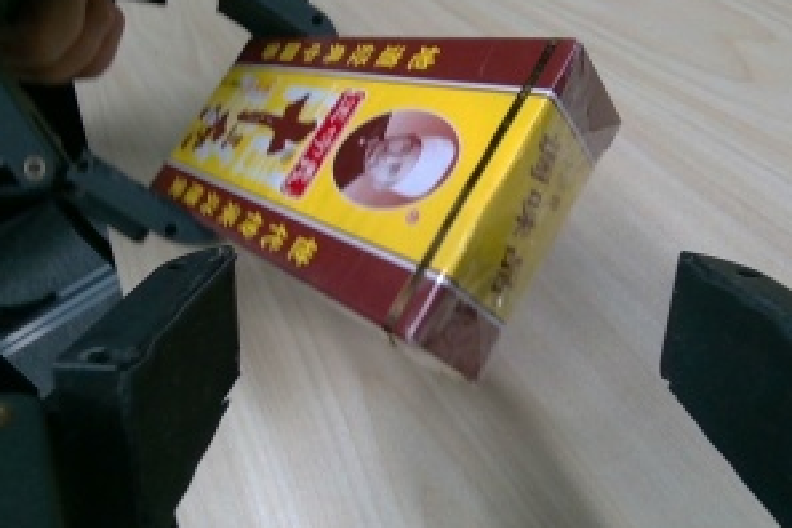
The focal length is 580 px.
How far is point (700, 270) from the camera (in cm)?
8.7
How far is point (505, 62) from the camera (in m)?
0.11
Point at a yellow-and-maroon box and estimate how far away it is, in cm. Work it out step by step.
Pixel: (385, 158)
Edge pixels: (313, 283), (459, 38)
Size in the image = sqrt((459 - 313)^2 + (283 - 38)^2) = 285 px
True size ≈ 5.7 cm
Depth = focal length * true size / size in the image = 580 * 5.7 / 285 = 11.6 cm
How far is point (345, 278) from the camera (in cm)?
10.4
